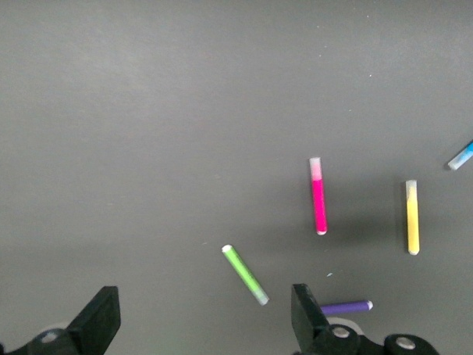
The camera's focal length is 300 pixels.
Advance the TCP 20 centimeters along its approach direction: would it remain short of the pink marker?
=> yes
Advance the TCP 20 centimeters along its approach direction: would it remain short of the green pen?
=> yes
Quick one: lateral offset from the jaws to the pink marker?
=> Estimate: 16.2 centimeters right.
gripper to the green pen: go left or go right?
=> Hmm, right.
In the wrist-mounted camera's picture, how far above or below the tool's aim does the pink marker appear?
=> Move 4.4 centimeters up.
